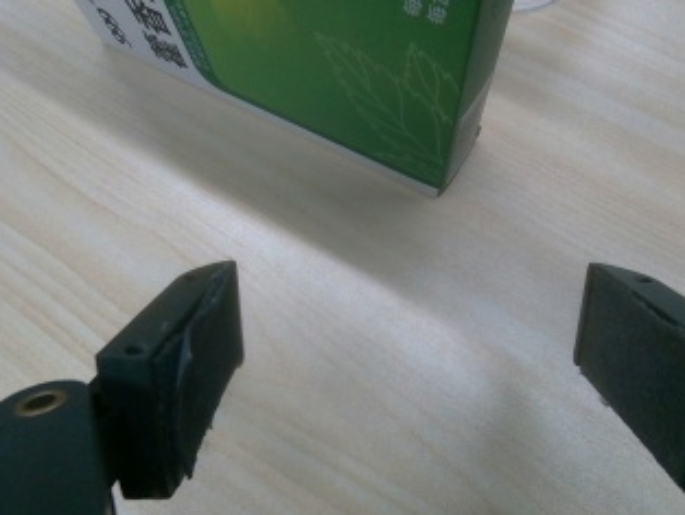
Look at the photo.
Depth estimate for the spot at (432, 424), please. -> 12.0 cm
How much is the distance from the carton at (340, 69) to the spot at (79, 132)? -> 10.3 cm
